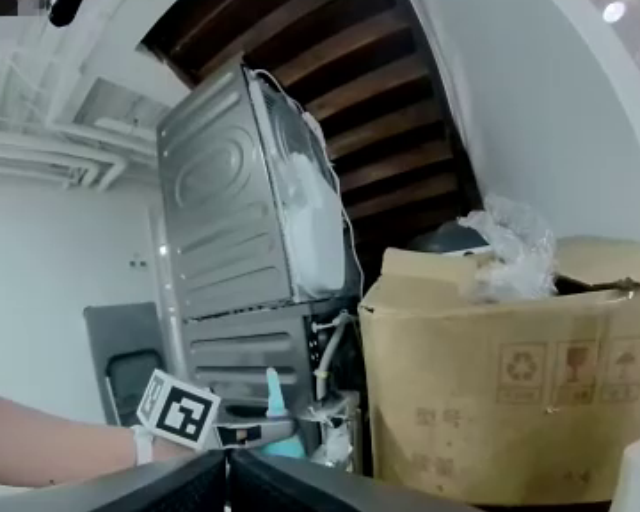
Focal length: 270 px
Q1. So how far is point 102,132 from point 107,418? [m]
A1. The distance of point 102,132 from point 107,418 is about 2.12m.

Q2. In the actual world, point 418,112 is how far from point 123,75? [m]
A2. A straight line from point 418,112 to point 123,75 would be 1.77m long.

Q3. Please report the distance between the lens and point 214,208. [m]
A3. From the viewpoint of this photo, point 214,208 is 0.81m away.

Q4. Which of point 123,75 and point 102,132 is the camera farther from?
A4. Comparing point 123,75 with point 102,132, the object at greater depth is point 102,132.

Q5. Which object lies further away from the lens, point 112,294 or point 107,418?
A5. Comparing point 107,418 and point 112,294, the more distant object is point 112,294.

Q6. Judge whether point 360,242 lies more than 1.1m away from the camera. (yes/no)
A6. Yes.

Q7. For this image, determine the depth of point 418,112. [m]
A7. By my estimate, point 418,112 is 1.67m from the camera.

